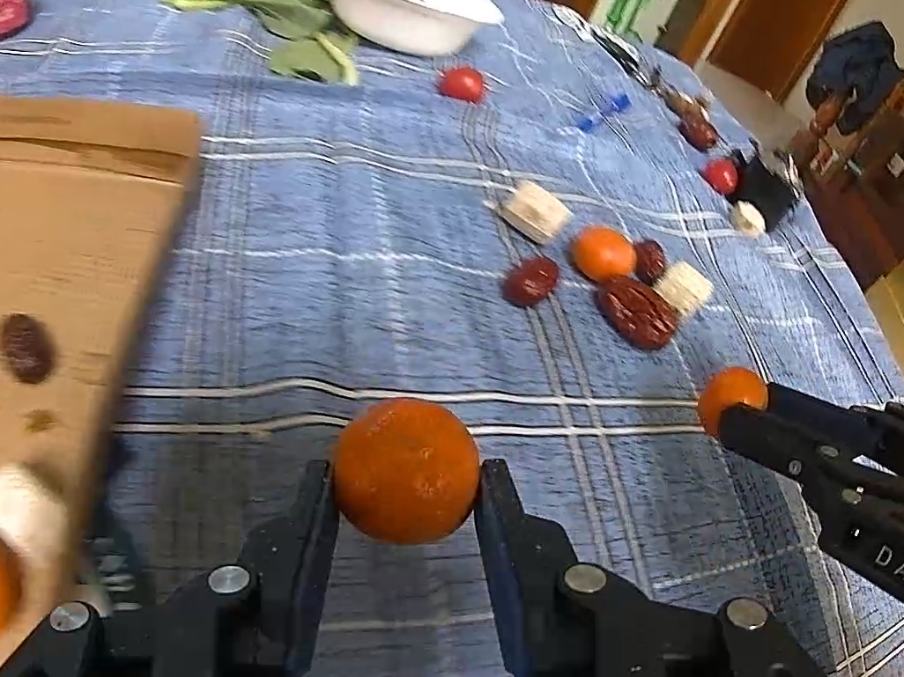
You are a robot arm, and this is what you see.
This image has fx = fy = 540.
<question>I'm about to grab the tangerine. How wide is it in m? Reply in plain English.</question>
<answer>Roughly 0.030 m.</answer>
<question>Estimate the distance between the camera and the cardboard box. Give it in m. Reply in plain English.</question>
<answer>Approximately 0.211 m.</answer>
